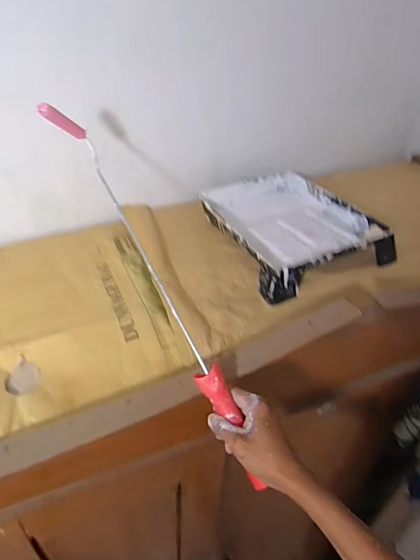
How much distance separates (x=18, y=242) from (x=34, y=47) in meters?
0.451

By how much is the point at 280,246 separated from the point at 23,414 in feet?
1.921

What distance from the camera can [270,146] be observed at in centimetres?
104.6

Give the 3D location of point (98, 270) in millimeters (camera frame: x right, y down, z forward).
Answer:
(-253, -24, 824)

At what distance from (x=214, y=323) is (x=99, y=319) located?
8.36 inches

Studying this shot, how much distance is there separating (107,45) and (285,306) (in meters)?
0.650

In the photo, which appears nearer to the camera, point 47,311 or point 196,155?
point 47,311

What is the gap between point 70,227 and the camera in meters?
0.914

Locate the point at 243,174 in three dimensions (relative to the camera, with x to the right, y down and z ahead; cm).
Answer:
(9.2, -30.9, 106.6)

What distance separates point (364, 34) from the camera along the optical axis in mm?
1250

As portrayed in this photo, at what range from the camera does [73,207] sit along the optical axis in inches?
34.95

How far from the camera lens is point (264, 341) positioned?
0.662 meters

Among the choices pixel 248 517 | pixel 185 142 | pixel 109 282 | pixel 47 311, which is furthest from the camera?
pixel 248 517

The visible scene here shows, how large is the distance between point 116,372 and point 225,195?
1.929 ft

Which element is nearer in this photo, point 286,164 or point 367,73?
point 286,164

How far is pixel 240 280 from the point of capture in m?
0.807

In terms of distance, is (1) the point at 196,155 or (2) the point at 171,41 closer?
(2) the point at 171,41

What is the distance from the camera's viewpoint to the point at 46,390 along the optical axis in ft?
1.965

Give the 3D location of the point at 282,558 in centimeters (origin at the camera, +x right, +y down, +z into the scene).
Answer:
(30.8, 125.0, 202.6)

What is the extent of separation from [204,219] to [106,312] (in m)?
0.371

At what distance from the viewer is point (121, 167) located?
903mm

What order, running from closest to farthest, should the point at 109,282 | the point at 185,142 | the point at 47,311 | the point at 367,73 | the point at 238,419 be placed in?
the point at 238,419 < the point at 47,311 < the point at 109,282 < the point at 185,142 < the point at 367,73

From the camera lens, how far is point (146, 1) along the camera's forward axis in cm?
68.5
